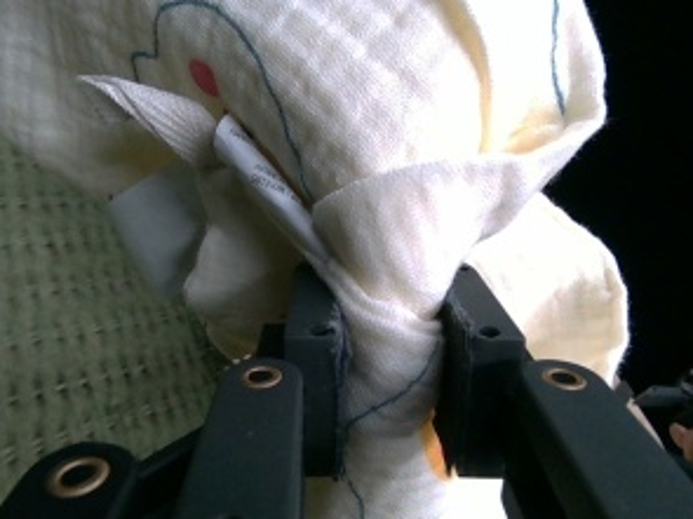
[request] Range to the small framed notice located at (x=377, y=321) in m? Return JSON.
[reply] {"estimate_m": null}
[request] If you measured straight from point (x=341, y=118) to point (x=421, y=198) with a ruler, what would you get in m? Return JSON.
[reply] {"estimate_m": 0.018}
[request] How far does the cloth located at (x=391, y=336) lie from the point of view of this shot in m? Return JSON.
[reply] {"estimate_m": 0.083}
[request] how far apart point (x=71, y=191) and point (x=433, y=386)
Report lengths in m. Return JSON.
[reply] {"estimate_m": 0.272}
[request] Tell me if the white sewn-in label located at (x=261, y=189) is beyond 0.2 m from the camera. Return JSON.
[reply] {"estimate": false}
